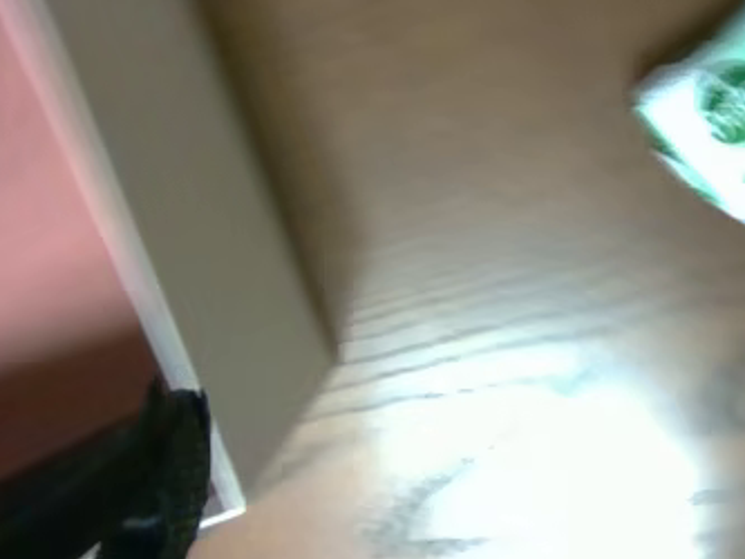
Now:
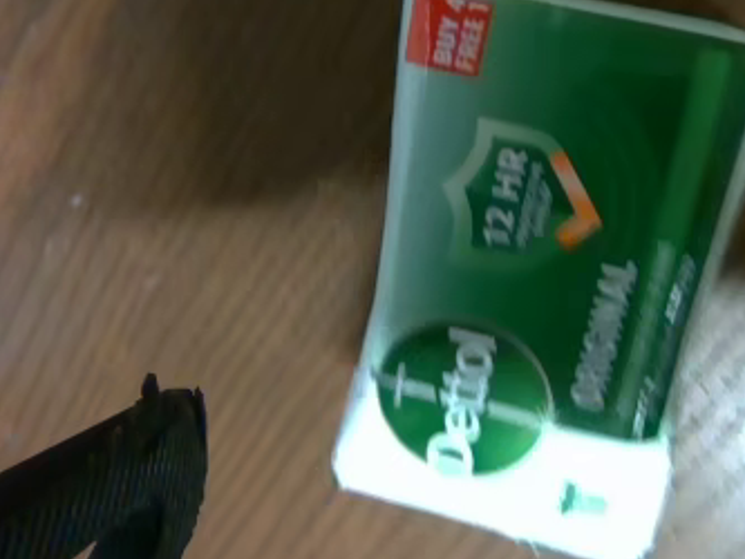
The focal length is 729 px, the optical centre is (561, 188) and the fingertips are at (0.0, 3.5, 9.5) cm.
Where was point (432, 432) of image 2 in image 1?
[711, 108]
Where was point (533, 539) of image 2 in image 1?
[707, 190]
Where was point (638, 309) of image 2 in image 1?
out of view
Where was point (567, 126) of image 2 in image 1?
out of view
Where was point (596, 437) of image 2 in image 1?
out of view
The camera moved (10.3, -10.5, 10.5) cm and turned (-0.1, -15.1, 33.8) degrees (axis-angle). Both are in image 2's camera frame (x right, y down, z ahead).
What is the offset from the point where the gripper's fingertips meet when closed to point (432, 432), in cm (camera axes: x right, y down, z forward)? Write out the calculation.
Match in image 1: (711, 108)
Lens distortion: small
With the camera's turn undone = (711, 108) rotated by (0.1, 15.1, -33.8) degrees = (836, -34)
Shift in y = -34 - 432 = -466 px
Pixels from centre = -34 - 188 = -222 px
Depth = (focal length × move down - pixels from centre × move ahead) / shift = (729 × (-10.5) - (-222) × 10.5) / (-466) = (-7654.5 - (-2331)) / (-466) = -5323.5 / (-466) = 11.4 cm
Right of the camera = (x - centre x) × depth / focal length = (432 - 561) × 11.4 / 729 = -2.0 cm
Down from the camera = (y - centre y) × depth / focal length = (432 - 188) × 11.4 / 729 = 3.8 cm
From the fingertips = (right, down, depth) - fingertips = (-2.0, 3.8, 11.4) - (0.0, 3.5, 9.5) = (-2.0, 0.3, 1.9) cm
Would the fingertips close on that exact spot? no
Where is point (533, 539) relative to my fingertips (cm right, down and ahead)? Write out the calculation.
Match in image 1: (707, 190)
Lens distortion: small
With the camera's turn undone = (707, 190) rotated by (0.1, 15.1, -33.8) degrees = (884, 41)
Shift in y = 41 - 539 = -498 px
Pixels from centre = 41 - 188 = -147 px
Depth = (focal length × move down - pixels from centre × move ahead) / shift = (729 × (-10.5) - (-147) × 10.5) / (-498) = (-7654.5 - (-1543.5)) / (-498) = -6111 / (-498) = 12.3 cm
Right of the camera = (x - centre x) × depth / focal length = (533 - 561) × 12.3 / 729 = -0.5 cm
Down from the camera = (y - centre y) × depth / focal length = (539 - 188) × 12.3 / 729 = 5.9 cm
From the fingertips = (right, down, depth) - fingertips = (-0.5, 5.9, 12.3) - (0.0, 3.5, 9.5) = (-0.5, 2.4, 2.8) cm
Would the fingertips close on that exact spot? no
